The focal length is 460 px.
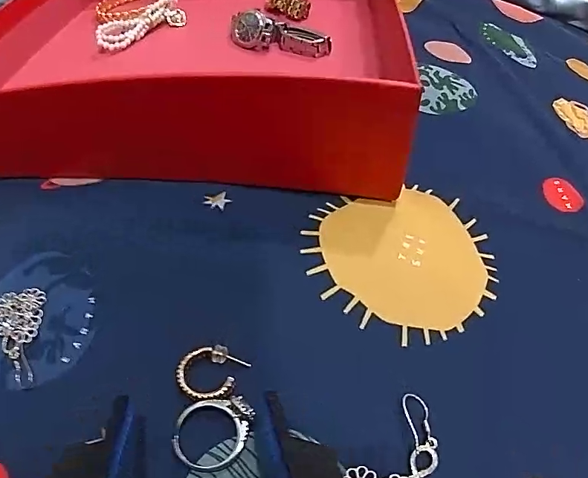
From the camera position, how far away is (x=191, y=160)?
16.8 centimetres

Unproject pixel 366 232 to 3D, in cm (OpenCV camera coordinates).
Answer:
(2.6, -0.3, 16.3)

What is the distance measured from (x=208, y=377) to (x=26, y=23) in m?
0.284

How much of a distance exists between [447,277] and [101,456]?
4.74 inches

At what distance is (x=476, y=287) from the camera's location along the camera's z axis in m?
0.150

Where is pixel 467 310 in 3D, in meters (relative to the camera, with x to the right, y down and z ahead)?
(0.058, 0.022, 0.144)

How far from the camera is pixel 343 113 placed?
14.6 centimetres

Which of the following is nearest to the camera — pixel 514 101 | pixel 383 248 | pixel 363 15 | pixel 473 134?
pixel 383 248

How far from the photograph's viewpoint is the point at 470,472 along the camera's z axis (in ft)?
0.366

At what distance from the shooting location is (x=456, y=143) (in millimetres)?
200

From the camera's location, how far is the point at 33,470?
0.107 metres

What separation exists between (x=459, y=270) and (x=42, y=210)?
0.163 metres

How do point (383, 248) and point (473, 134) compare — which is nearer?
point (383, 248)

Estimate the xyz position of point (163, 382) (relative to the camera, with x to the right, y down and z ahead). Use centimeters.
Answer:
(-3.8, 4.2, 12.8)

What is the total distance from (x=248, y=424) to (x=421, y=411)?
0.165 ft

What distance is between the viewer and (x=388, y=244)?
0.160 m

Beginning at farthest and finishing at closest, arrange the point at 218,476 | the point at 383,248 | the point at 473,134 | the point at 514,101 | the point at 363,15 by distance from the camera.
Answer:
the point at 363,15, the point at 514,101, the point at 473,134, the point at 383,248, the point at 218,476

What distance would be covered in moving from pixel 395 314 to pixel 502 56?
8.65 inches

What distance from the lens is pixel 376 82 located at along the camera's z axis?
136mm

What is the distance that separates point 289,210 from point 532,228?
0.099 meters

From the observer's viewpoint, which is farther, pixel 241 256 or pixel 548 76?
pixel 548 76

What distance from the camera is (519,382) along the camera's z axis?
0.422ft

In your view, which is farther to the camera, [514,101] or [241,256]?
[514,101]
